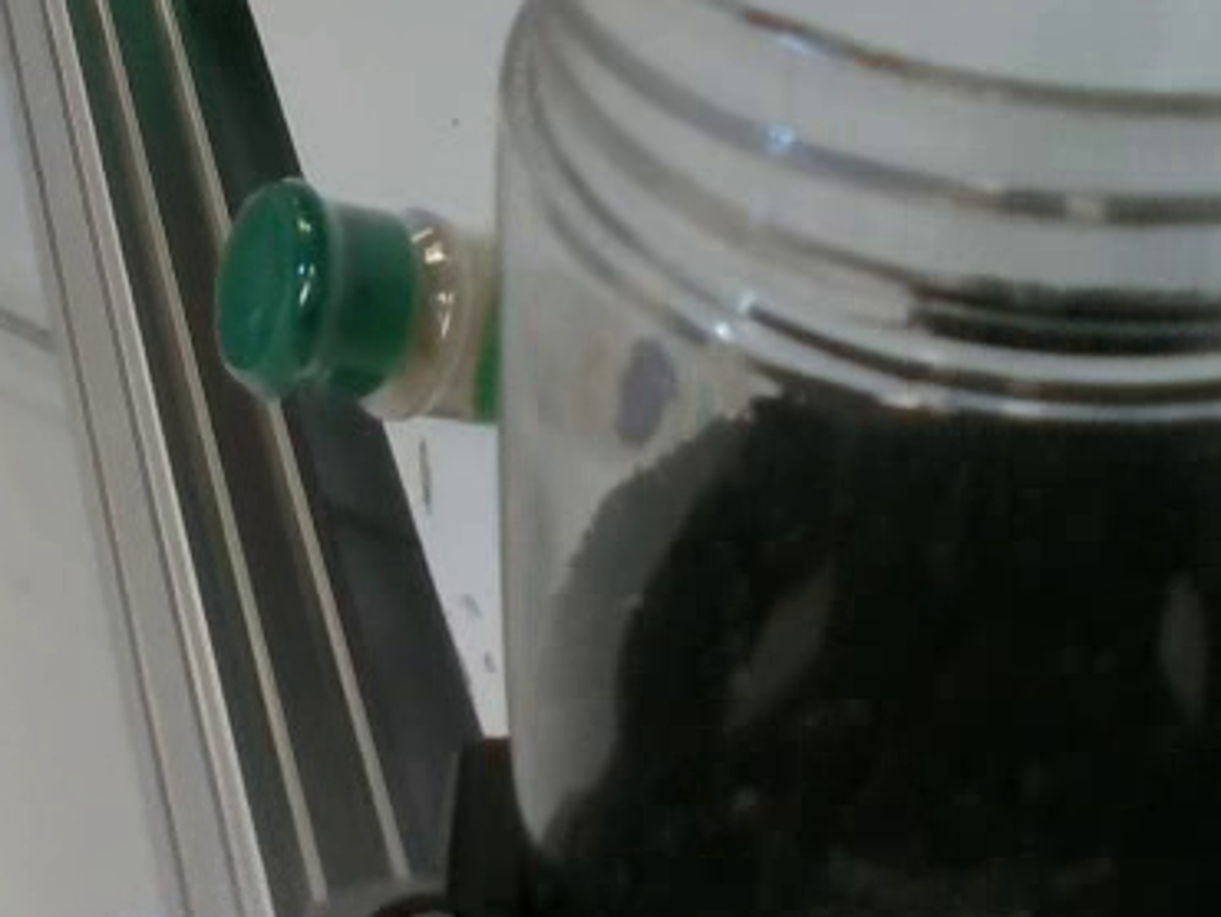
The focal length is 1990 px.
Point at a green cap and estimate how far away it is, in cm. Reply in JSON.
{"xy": [318, 275], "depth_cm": 33.7}
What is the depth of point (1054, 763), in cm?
12.7
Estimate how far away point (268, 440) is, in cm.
66.8
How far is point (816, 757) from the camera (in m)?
0.129
